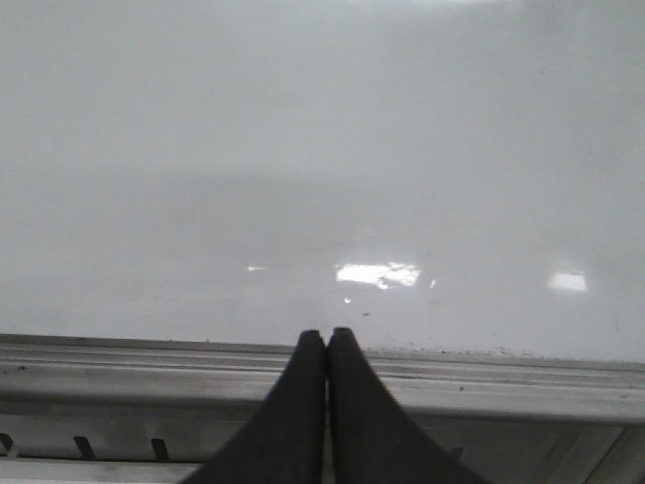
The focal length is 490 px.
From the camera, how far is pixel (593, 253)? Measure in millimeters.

166 millimeters.

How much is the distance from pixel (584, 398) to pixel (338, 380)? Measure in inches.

Just about 4.4 inches.

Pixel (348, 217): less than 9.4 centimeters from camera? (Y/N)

N.

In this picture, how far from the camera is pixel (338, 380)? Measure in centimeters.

The depth is 8.8 centimeters.

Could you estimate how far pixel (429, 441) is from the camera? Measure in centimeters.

Its depth is about 7.0 centimeters.

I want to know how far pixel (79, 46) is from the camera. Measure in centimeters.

16.2 centimeters, roughly.

